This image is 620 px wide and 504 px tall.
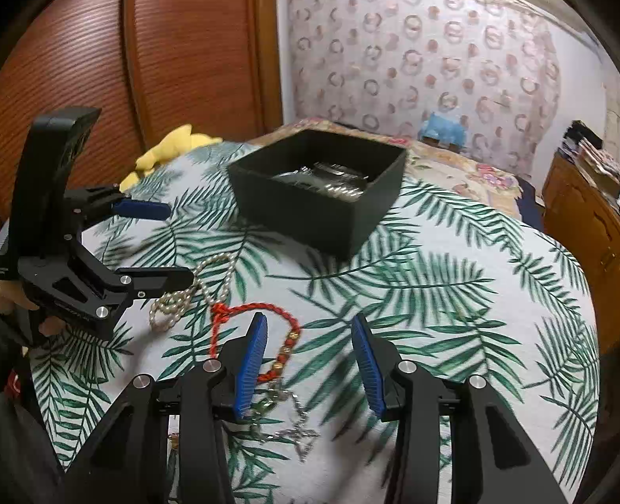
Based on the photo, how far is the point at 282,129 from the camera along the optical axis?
1280 millimetres

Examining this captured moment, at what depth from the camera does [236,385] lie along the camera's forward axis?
0.212 feet

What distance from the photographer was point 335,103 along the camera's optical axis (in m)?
1.87

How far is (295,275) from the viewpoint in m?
0.18

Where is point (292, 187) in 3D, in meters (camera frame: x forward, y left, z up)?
(0.168, 0.013, 0.046)

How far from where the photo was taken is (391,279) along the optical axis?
174mm

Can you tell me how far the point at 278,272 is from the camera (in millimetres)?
186

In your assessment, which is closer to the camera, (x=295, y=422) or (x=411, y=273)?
(x=295, y=422)

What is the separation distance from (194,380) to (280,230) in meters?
0.16

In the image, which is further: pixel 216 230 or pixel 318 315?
pixel 216 230

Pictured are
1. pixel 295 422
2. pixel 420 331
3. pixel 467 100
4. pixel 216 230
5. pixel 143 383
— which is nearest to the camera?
pixel 143 383

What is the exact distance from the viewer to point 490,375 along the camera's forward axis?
110 mm

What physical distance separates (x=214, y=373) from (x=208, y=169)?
348 mm

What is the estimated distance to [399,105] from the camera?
5.323 feet

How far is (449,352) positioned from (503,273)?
105 mm

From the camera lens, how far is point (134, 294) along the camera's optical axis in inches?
4.45

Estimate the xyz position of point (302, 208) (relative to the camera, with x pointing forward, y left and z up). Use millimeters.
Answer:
(177, 6, 32)

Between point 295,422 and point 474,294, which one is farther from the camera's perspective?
point 474,294

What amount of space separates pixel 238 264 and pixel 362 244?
0.10 metres

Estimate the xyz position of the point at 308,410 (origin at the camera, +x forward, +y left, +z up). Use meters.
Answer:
(0.112, 0.001, -0.086)

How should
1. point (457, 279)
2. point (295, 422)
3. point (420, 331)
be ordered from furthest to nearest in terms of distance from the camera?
point (457, 279) > point (420, 331) > point (295, 422)

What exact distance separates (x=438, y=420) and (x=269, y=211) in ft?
0.62

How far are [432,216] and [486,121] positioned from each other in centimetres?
189.7
